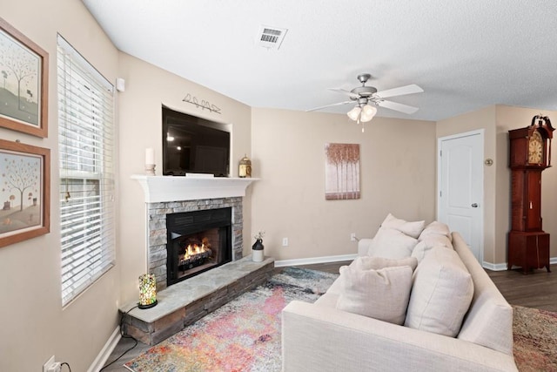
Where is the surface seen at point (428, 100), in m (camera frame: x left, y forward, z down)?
(-2.04, 3.66, -1.16)

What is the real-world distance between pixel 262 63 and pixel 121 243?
204 cm

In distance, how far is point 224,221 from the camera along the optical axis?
3.46 meters

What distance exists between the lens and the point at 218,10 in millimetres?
1785

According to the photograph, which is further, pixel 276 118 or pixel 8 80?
pixel 276 118

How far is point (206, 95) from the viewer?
125 inches

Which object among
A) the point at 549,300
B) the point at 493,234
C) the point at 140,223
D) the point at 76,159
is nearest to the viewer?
the point at 76,159

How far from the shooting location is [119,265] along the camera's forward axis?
2.25m

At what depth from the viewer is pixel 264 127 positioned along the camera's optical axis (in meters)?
4.02

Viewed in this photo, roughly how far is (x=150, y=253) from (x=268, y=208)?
1.90 metres

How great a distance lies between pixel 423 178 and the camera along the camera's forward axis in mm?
4766

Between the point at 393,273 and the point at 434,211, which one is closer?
the point at 393,273

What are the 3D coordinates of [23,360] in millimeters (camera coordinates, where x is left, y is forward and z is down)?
(1090, 1149, 743)

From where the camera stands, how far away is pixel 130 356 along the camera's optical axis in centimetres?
195

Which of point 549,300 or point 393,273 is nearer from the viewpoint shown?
point 393,273

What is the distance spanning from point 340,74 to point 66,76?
7.60 ft

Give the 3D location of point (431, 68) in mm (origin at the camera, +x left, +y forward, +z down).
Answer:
(-1504, 2652, -1157)

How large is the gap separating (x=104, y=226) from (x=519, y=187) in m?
5.06

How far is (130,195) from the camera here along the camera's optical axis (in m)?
2.34

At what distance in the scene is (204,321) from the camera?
2418 mm

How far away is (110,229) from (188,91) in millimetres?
1626

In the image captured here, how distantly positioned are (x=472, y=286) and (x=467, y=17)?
1764 millimetres

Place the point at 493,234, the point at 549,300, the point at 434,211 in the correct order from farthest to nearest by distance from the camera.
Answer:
the point at 434,211 → the point at 493,234 → the point at 549,300
